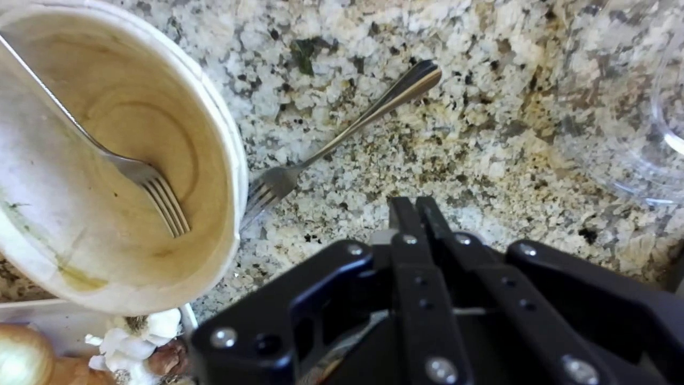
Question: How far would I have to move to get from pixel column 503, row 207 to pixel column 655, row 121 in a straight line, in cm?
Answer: about 12.5 cm

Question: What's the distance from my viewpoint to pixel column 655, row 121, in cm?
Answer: about 29.6 cm

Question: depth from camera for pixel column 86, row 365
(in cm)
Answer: about 38.4 cm

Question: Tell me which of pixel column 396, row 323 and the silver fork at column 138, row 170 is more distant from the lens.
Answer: the silver fork at column 138, row 170

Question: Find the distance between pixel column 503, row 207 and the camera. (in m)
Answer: about 0.333 m

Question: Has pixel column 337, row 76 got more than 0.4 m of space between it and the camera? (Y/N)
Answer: N

